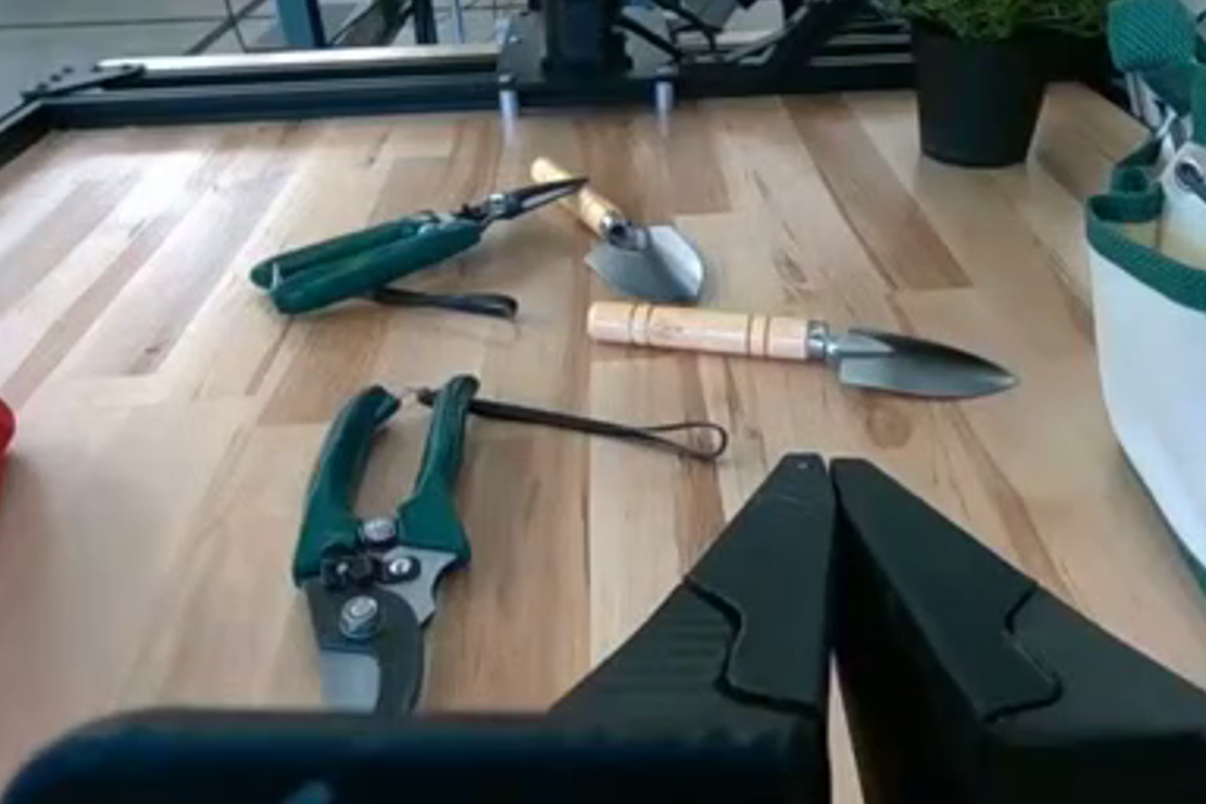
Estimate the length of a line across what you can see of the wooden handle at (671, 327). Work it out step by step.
Actual size ≈ 9.4 cm
Edges: (588, 320), (810, 340)
Size in the image = √((810 − 588)² + (340 − 320)²) = 223 px
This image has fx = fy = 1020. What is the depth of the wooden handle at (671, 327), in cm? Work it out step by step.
Depth = focal length × actual size / size in the image = 1020 × 9.4 / 223 = 43.0 cm
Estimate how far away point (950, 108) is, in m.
0.603
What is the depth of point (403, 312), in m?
0.461
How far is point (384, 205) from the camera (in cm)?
57.2
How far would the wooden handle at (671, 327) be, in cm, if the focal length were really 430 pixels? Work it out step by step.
Depth = focal length × actual size / size in the image = 430 × 9.4 / 223 = 18.1 cm
